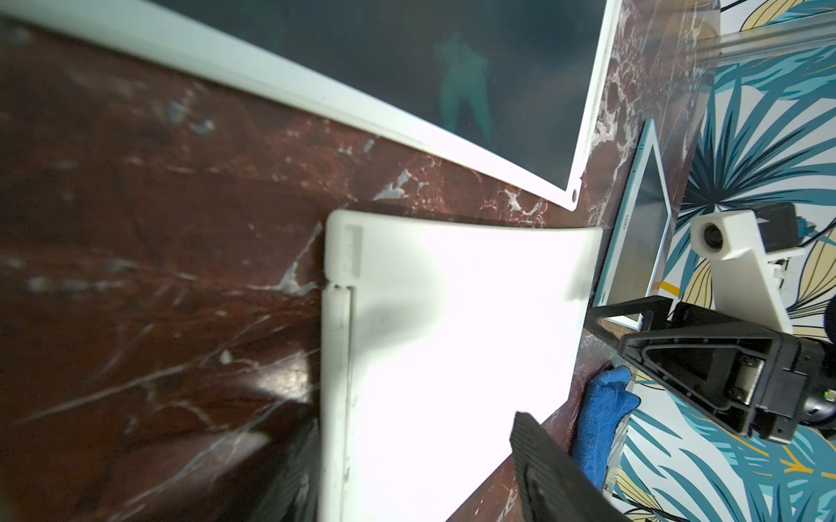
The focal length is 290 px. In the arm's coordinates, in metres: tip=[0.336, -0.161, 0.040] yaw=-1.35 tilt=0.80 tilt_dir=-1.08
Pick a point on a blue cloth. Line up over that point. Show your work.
Blue cloth: pixel (608, 401)
Spot straight below the gripper: (382, 396)
Error right in the image ≈ 0.308 m
Error up in the image ≈ -0.174 m
Image right, in the arm's axes = (cos(yaw), sin(yaw)) = (cos(-1.35), sin(-1.35)) = (0.219, -0.976)
Image up, in the arm's axes = (-sin(yaw), cos(yaw)) = (0.976, 0.219)
Move = error right × image right + error up × image up = 0.308 × (0.219, -0.976) + (-0.174) × (0.976, 0.219) = (-0.102, -0.339) m
New position = tip + move = (0.336, -0.161) + (-0.102, -0.339) = (0.234, -0.500) m
Distance to move = √((-0.102)² + (-0.339)²) = 0.354 m
Lined up already (within 0.02 m)? 0.354 ≥ 0.02, so no
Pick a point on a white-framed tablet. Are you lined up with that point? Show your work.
White-framed tablet: pixel (640, 231)
Spot straight below the gripper: (382, 396)
Error right in the image ≈ 0.372 m
Error up in the image ≈ 0.008 m
Image right, in the arm's axes = (cos(yaw), sin(yaw)) = (cos(-1.35), sin(-1.35)) = (0.219, -0.976)
Image up, in the arm's axes = (-sin(yaw), cos(yaw)) = (0.976, 0.219)
Move = error right × image right + error up × image up = 0.372 × (0.219, -0.976) + 0.008 × (0.976, 0.219) = (0.089, -0.361) m
New position = tip + move = (0.336, -0.161) + (0.089, -0.361) = (0.425, -0.522) m
Distance to move = √(0.089² + (-0.361)²) = 0.372 m
Lined up (within 0.02 m)? 0.372 ≥ 0.02, so no
